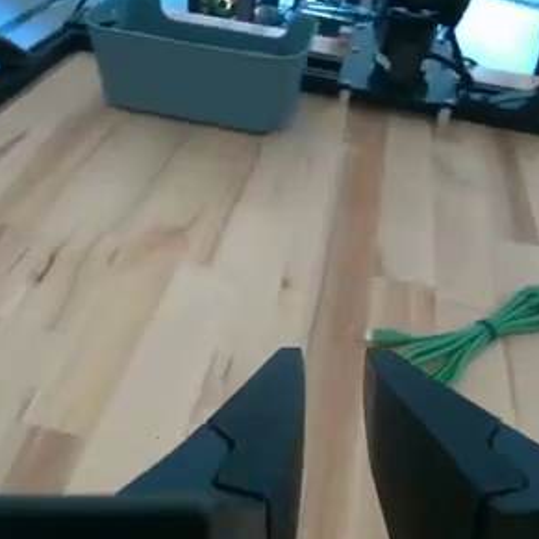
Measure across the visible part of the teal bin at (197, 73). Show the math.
True size: about 19.5 cm
Edge pixels: (92, 40), (300, 78)
Size in pixels = sqrt((300 - 92)^2 + (78 - 40)^2) = 211 px
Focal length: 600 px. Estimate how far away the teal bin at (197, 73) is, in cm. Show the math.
Depth = focal length * true size / size in pixels = 600 * 19.5 / 211 = 55.5 cm
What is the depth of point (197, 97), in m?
0.568
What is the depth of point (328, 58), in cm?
69.9
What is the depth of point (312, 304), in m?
0.405
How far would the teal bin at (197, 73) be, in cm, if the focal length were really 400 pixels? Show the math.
Depth = focal length * true size / size in pixels = 400 * 19.5 / 211 = 37.0 cm
